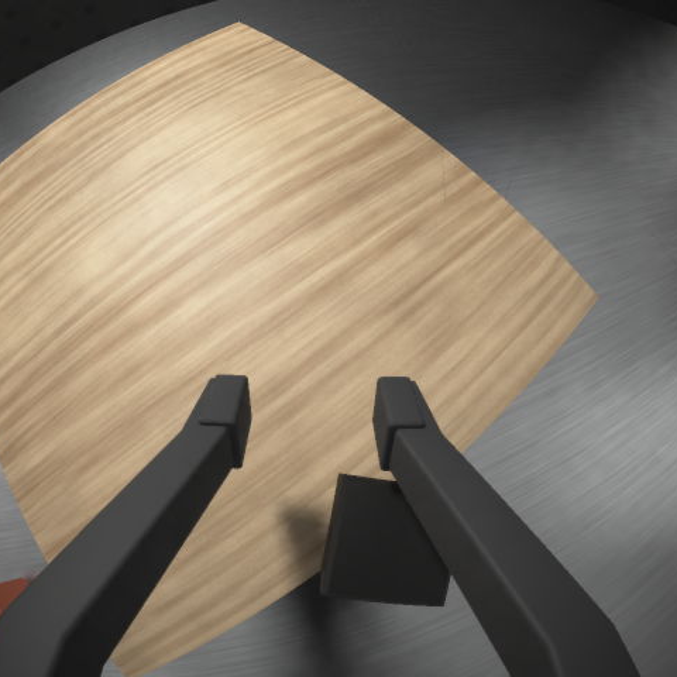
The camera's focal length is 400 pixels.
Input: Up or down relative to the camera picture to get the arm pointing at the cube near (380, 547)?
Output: Down.
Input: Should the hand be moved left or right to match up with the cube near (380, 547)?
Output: Right.
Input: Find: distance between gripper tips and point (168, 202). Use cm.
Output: 11.9 centimetres.
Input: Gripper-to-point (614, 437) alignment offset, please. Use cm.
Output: Right 12.3 centimetres and down 3.1 centimetres.
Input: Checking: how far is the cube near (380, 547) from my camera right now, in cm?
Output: 8.8 centimetres.
